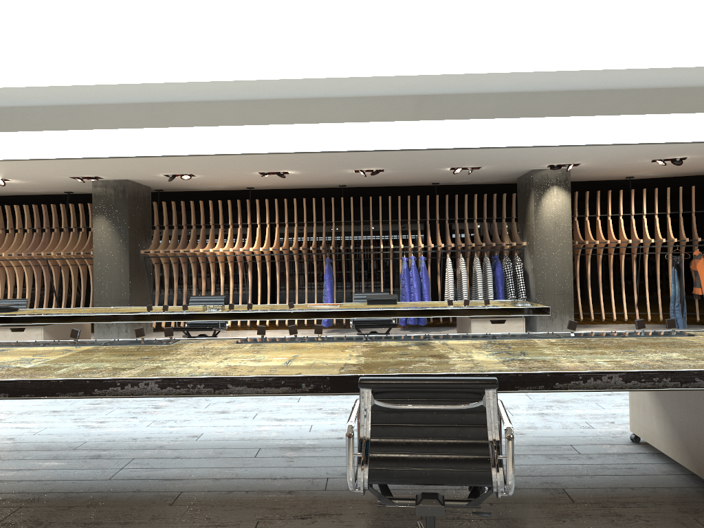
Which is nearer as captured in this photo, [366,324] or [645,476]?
[645,476]

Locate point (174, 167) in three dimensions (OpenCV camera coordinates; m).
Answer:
(-2.73, -1.33, 9.40)

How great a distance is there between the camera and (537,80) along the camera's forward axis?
5.18 m

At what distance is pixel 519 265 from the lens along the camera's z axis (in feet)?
35.0

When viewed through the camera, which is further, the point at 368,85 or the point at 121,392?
the point at 368,85

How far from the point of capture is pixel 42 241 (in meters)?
11.8

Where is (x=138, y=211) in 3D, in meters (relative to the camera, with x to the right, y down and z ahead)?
(-3.87, -0.76, 11.04)

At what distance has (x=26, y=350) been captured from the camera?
3.86 metres

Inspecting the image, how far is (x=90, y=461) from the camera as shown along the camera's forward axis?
395 centimetres

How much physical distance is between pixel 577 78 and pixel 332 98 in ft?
6.96

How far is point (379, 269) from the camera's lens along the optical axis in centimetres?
1855

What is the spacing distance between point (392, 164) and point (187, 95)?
466 cm

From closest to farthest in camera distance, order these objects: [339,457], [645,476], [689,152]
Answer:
[645,476] < [339,457] < [689,152]

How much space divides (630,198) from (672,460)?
1494cm

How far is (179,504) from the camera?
10.5ft

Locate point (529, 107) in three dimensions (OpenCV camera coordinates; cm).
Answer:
(161, -132, 552)

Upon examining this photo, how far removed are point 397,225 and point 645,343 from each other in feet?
49.2

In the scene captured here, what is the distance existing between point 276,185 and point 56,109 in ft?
20.9

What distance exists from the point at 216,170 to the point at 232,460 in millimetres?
6580

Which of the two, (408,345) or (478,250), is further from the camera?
(478,250)

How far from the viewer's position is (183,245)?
38.7 ft

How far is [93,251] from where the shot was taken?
34.8 feet

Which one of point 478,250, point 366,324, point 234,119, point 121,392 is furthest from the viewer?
point 478,250
